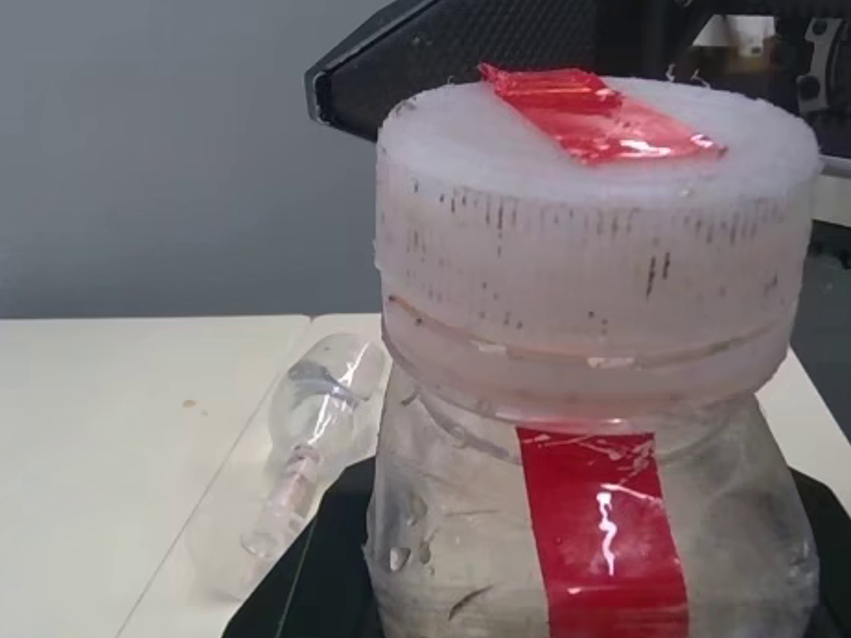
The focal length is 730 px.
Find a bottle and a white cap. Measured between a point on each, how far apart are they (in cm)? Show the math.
Bottle: at (594, 561), depth ≈ 5.9 cm
White cap: at (557, 288), depth ≈ 5.5 cm
Difference across the image ≈ 2.2 cm
Depth difference = 5.9 − 5.5 = 0.4 cm
Distance = √(difference across the image² + depth difference²) = √(2.2² + 0.4²) = 2.2 cm
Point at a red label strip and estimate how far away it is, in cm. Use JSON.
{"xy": [617, 598], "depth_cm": 5.8}
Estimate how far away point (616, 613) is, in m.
0.058
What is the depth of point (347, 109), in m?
0.107
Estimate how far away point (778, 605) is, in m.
0.061
